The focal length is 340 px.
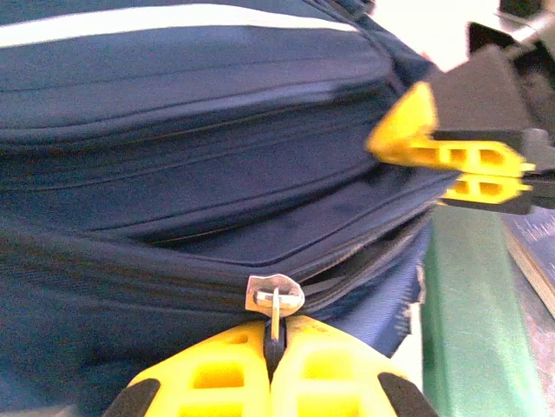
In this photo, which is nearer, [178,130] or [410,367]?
[178,130]

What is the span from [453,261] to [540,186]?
0.10m

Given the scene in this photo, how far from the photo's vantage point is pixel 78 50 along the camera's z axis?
0.411 ft

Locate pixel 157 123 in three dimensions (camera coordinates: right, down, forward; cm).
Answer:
(-4.2, -3.1, 12.2)

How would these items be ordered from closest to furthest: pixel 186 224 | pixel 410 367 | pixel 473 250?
pixel 186 224 → pixel 410 367 → pixel 473 250

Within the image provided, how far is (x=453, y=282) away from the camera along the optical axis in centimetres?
21.6

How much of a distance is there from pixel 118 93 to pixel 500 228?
27.8cm

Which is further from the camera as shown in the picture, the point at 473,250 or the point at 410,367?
the point at 473,250

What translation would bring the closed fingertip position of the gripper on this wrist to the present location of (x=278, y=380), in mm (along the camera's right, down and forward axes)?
(0, -4, -32)

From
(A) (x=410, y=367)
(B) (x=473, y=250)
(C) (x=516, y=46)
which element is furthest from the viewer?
(B) (x=473, y=250)

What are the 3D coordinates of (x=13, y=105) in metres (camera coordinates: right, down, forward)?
(-0.079, -0.032, 0.103)

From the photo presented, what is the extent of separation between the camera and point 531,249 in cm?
30.0

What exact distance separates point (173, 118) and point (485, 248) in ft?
0.76

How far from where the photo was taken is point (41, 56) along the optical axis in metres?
0.12

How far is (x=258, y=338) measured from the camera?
0.08m

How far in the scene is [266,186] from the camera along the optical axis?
0.14m

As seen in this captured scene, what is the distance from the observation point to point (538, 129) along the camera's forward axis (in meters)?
0.12

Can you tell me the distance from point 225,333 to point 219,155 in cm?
7.9

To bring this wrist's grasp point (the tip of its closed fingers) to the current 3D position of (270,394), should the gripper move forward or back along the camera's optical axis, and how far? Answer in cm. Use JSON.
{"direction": "back", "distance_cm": 3.5}

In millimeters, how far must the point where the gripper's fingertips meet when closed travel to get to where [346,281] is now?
32

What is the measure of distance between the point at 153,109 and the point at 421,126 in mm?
107

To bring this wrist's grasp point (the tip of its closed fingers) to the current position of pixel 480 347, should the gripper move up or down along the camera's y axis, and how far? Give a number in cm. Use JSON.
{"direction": "down", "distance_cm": 4.6}

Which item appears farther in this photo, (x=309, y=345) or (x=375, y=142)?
(x=375, y=142)

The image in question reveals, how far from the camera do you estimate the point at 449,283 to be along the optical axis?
214mm

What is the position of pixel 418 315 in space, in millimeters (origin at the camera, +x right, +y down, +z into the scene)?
(86, 63, 202)

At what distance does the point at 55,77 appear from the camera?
11.6cm

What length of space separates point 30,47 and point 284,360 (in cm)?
13.2
